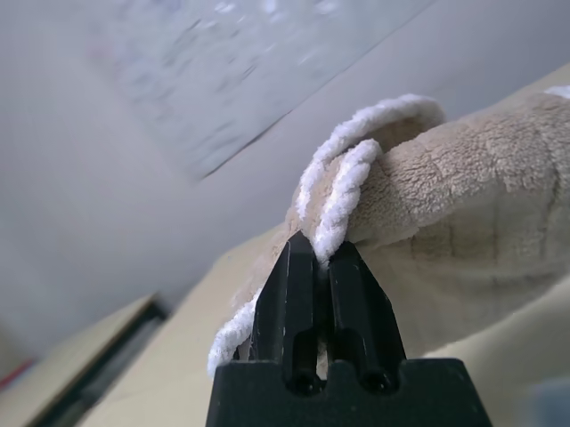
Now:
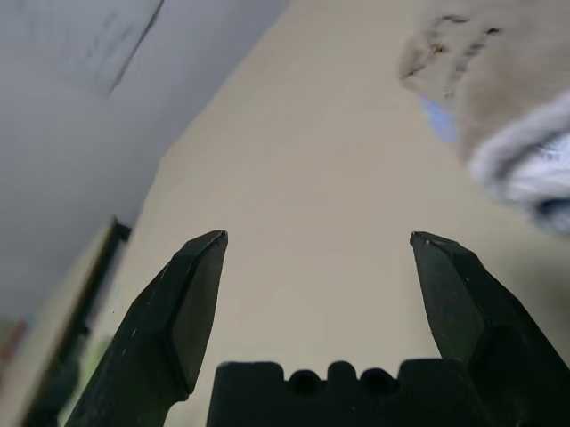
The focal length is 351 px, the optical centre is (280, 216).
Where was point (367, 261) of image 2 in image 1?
out of view
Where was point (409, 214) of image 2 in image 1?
out of view
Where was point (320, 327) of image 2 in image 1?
out of view
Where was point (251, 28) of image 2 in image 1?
hidden
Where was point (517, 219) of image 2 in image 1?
out of view
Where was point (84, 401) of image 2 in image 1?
on the gripper
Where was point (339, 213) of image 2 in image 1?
out of view
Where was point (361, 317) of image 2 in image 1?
out of view
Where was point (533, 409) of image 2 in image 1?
on the gripper
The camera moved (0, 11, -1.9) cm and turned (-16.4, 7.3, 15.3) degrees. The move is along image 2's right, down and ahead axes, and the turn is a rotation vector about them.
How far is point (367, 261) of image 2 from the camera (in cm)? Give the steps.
Match in image 1: out of view, so can't triangulate
Depth ≈ 27.0 cm
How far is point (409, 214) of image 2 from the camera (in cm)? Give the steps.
Match in image 1: out of view, so can't triangulate
Depth ≈ 26.4 cm
